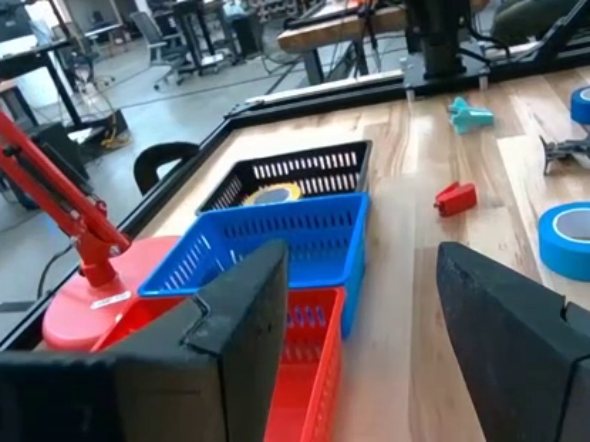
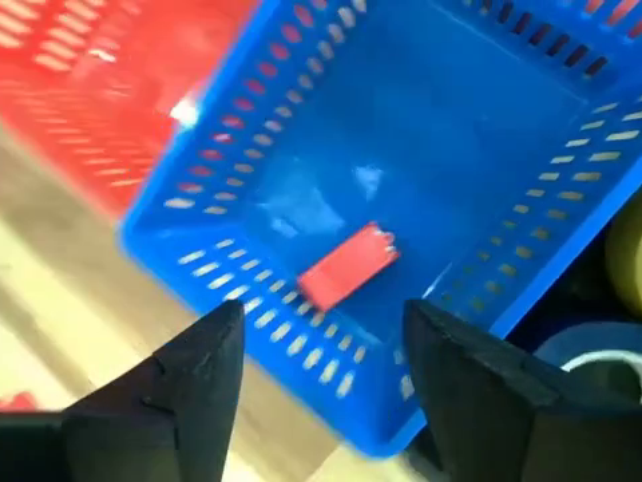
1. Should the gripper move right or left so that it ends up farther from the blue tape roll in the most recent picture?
left
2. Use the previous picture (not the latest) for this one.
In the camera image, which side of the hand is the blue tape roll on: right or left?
right
